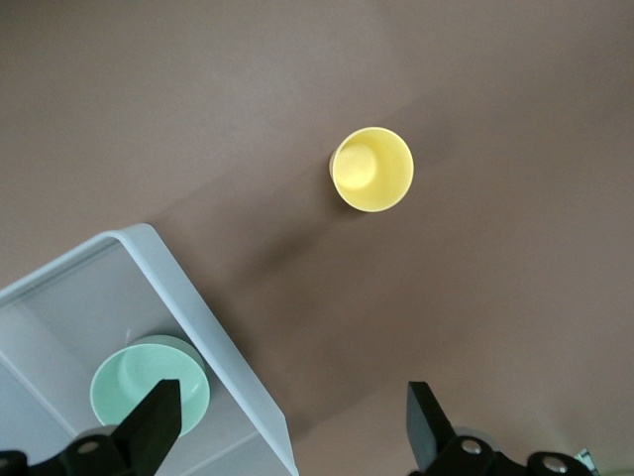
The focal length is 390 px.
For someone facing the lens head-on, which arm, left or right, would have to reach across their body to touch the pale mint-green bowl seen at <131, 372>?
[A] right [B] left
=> B
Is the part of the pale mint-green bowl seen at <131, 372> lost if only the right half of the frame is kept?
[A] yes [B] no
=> A
